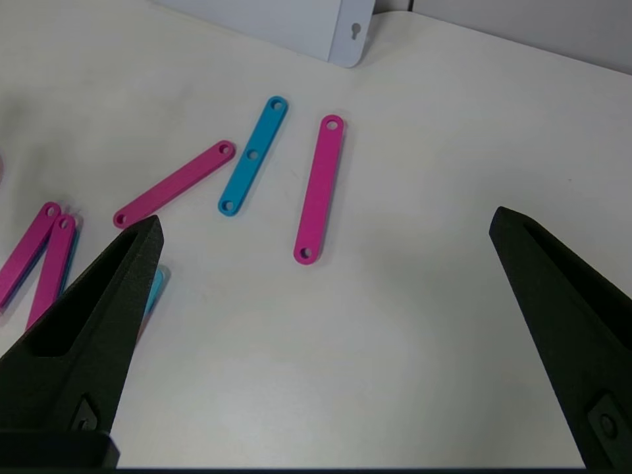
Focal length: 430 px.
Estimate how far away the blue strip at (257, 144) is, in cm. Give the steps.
True size ≈ 11.9 cm
Opposite edges: (225, 214), (281, 96)
Size in the image = sqrt((281 - 225)^2 + (214 - 96)^2) = 131 px
Distance = focal length * true size / size in the image = 430 * 11.9 / 131 = 39.1 cm
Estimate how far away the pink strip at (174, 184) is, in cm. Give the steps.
True size ≈ 13.3 cm
Opposite edges: (115, 225), (234, 144)
Size in the image = sqrt((234 - 115)^2 + (225 - 144)^2) = 144 px
Distance = focal length * true size / size in the image = 430 * 13.3 / 144 = 39.7 cm
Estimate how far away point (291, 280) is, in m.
0.36
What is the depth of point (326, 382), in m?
0.34
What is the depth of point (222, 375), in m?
0.35
